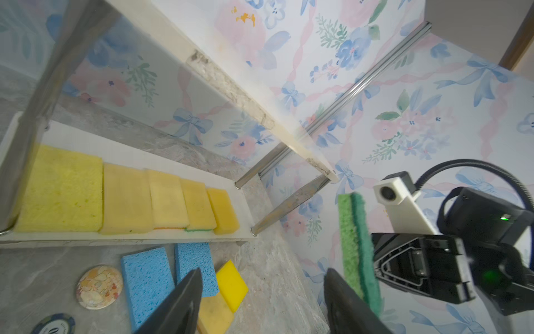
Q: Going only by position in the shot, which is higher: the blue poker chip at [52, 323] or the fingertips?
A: the fingertips
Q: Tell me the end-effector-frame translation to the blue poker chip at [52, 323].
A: 10.3 in to the left, then 6.9 in down, then 2.8 in forward
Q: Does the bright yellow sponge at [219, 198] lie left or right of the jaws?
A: left
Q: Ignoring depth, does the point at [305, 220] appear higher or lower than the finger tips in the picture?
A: higher
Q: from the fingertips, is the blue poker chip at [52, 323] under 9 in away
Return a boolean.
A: false
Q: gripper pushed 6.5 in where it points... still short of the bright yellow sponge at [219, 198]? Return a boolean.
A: true
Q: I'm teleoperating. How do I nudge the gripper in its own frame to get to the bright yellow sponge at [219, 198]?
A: 4.2 in to the left, then 7.4 in down, then 13.6 in forward
